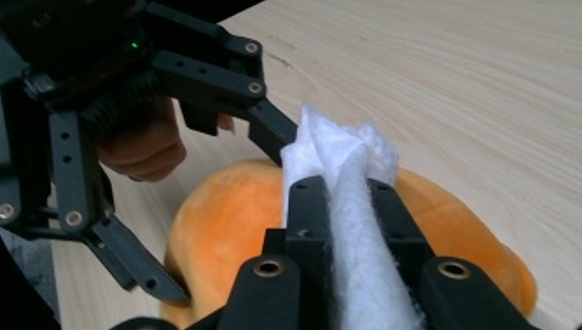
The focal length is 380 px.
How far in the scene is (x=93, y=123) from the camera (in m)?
0.16

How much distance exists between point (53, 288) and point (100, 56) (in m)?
1.27

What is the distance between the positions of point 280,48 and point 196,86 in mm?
296

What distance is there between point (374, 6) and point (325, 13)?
0.198ft

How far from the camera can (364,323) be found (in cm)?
6.2

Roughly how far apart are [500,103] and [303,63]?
197 millimetres

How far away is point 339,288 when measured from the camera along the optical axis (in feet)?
0.24

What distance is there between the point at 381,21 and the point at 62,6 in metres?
0.36

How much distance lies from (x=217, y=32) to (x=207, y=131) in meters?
0.05

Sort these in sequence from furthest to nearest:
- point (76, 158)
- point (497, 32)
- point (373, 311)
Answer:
point (497, 32), point (76, 158), point (373, 311)

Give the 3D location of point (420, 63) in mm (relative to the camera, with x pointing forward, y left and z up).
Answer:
(346, -118, 92)

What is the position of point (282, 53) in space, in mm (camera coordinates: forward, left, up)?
(431, 9, 125)

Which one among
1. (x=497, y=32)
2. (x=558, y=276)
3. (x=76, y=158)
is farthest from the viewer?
(x=497, y=32)

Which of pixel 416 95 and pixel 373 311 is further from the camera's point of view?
pixel 416 95

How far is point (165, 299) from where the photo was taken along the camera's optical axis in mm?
118

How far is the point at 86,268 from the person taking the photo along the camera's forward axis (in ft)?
0.87

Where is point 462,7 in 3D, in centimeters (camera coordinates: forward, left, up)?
(40.5, -18.3, 16.7)

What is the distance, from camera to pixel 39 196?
0.14m

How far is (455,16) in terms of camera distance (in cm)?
39.4

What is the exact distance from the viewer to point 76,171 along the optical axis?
0.14 metres

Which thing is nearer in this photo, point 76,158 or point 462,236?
point 462,236

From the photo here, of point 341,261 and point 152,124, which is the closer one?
point 341,261

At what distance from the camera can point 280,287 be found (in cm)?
6.2
